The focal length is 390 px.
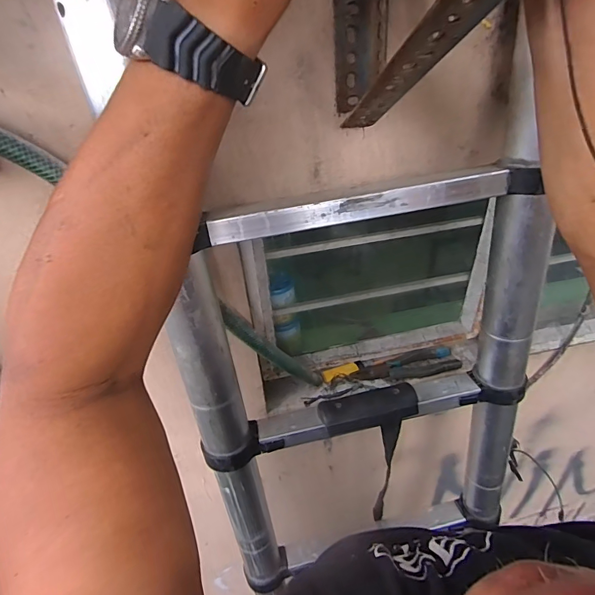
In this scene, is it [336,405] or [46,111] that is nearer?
[46,111]

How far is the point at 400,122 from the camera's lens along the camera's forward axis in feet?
1.428

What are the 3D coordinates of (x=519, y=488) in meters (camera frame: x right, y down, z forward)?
(0.659, 0.566, 1.164)

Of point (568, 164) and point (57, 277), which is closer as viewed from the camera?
point (57, 277)

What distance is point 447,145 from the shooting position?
17.88 inches

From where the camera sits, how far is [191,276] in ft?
1.283

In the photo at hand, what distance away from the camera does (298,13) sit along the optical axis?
355 millimetres

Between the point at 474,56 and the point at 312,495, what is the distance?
33.50 inches

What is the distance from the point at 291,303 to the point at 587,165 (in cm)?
49.5

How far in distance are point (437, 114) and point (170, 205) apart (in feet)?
1.139

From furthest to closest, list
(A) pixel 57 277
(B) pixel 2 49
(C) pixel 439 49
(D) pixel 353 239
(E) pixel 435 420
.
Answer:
(E) pixel 435 420
(D) pixel 353 239
(B) pixel 2 49
(C) pixel 439 49
(A) pixel 57 277

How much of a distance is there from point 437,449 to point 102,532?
85.9 centimetres

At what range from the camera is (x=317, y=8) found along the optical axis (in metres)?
0.354

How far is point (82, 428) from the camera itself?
21.0cm

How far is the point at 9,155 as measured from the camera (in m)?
0.337

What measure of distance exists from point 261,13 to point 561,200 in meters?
0.233

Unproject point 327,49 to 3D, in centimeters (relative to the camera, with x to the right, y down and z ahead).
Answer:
(2.9, -23.6, 37.4)

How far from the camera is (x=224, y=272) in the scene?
0.500 meters

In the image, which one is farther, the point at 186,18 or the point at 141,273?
the point at 141,273

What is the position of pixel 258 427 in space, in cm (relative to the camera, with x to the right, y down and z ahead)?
(-5.3, 17.7, 53.5)

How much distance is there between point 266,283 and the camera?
624 millimetres

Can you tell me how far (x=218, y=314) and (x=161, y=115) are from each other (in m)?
0.266

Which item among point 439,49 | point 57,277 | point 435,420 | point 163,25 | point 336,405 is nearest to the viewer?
point 163,25
